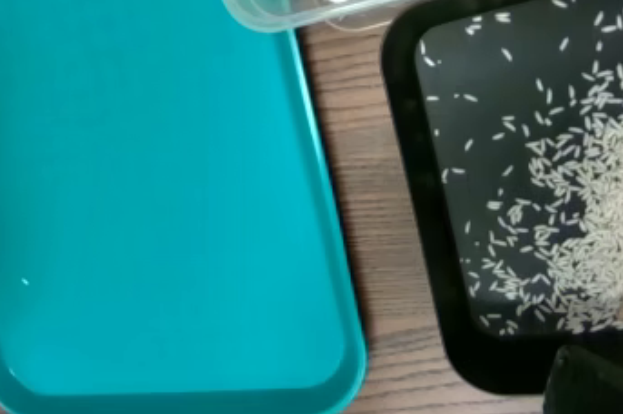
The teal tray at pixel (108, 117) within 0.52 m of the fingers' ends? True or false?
true
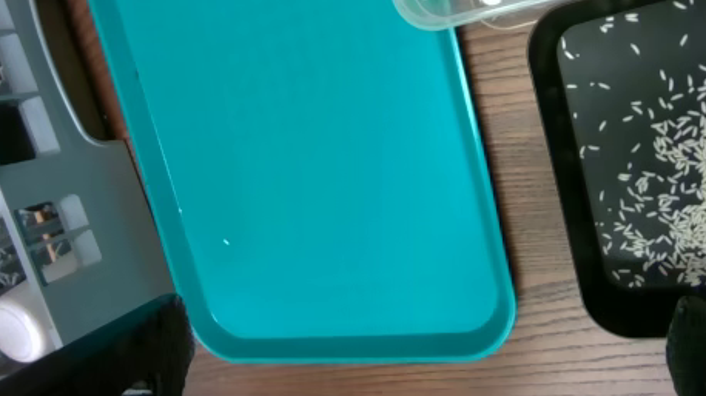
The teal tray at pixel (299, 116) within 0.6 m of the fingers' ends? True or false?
true
